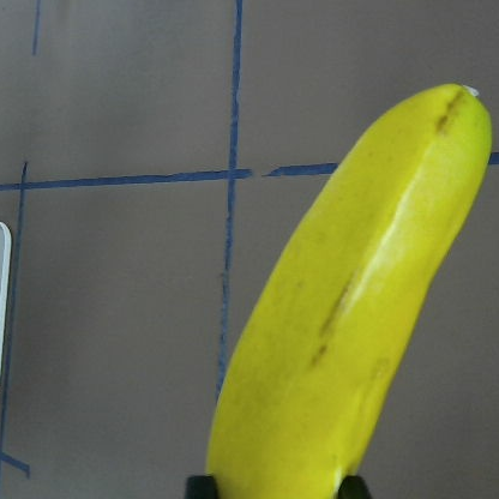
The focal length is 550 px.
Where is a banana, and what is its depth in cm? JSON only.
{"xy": [323, 342], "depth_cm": 11.3}
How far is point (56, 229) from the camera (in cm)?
78.5
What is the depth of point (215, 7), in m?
0.644
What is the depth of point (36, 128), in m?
0.842
